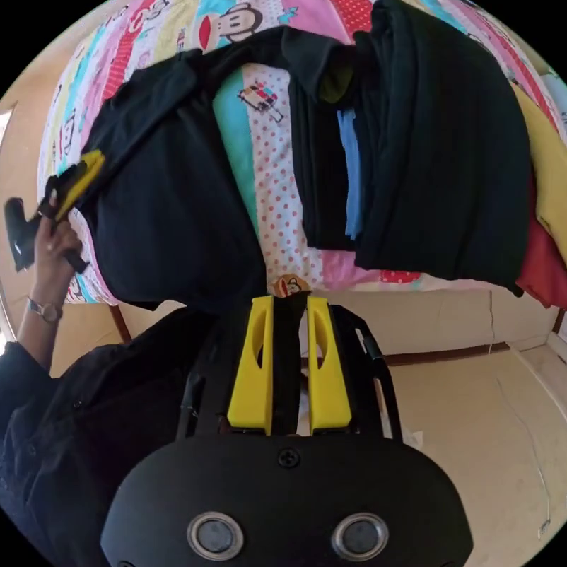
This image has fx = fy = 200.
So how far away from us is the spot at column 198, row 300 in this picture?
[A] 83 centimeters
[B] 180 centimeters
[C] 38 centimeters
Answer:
[C] 38 centimeters
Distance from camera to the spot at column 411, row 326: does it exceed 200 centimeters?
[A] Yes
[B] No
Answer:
[B] No
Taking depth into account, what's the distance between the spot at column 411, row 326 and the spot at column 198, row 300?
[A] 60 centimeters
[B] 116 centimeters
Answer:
[B] 116 centimeters
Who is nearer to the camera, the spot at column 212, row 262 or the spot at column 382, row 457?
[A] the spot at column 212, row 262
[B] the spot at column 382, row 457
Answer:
[B] the spot at column 382, row 457
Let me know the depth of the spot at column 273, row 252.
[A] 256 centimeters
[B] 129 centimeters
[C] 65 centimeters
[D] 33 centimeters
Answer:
[D] 33 centimeters
